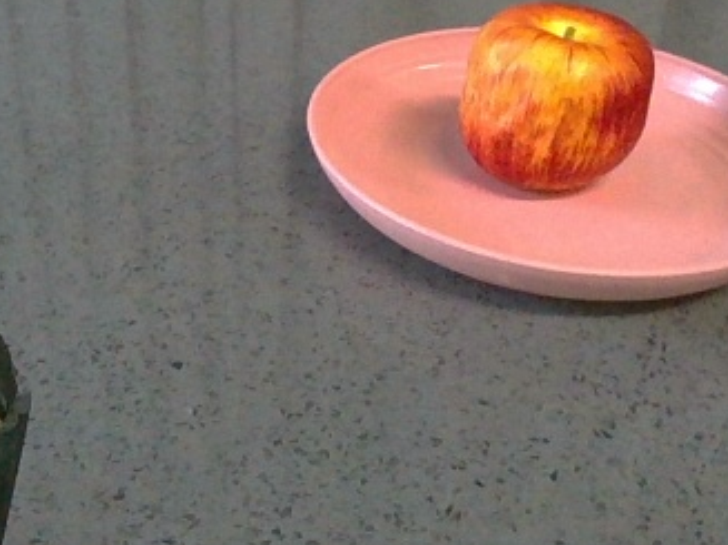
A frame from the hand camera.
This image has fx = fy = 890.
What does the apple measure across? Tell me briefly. Best guess: 67 mm.
